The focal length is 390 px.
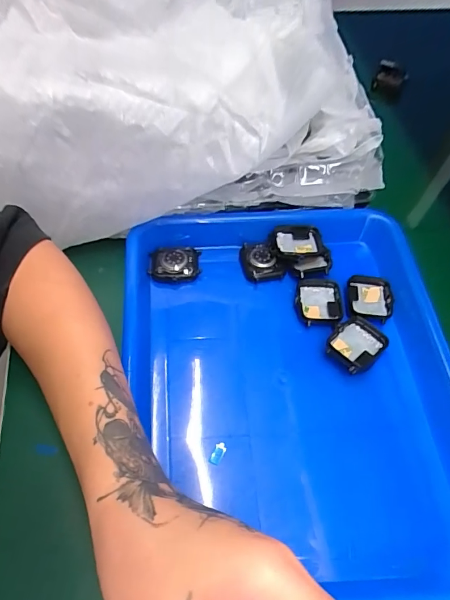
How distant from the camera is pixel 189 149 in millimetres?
337

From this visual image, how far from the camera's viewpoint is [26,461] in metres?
0.261

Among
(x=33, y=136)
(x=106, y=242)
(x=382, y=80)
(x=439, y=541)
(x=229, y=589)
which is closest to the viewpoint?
(x=229, y=589)

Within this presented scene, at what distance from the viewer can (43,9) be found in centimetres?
32.4

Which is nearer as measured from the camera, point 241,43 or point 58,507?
point 58,507

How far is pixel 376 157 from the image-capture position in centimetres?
39.8

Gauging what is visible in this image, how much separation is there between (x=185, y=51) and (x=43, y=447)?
12.09 inches

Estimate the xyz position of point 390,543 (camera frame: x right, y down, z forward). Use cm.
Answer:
(11.3, 16.7, 24.5)

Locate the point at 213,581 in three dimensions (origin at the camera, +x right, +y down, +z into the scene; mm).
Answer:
(-4, 104, 124)

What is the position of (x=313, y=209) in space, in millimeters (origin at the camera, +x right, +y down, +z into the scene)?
(79, -74, 408)

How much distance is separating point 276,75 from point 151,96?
9.3 centimetres

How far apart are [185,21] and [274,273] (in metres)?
0.191

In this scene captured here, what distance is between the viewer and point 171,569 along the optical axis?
12.8cm

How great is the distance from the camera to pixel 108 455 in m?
0.173

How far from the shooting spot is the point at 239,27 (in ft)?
1.166

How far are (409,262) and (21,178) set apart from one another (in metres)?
0.343

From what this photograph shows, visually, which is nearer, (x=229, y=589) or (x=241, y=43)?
(x=229, y=589)

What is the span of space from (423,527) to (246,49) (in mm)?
365

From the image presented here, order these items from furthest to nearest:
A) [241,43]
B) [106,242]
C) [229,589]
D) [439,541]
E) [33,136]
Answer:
[106,242], [241,43], [33,136], [439,541], [229,589]

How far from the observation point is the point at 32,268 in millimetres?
263

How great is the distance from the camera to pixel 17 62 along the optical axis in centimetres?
31.6

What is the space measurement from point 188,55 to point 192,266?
148 mm

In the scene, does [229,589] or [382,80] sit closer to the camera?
[229,589]
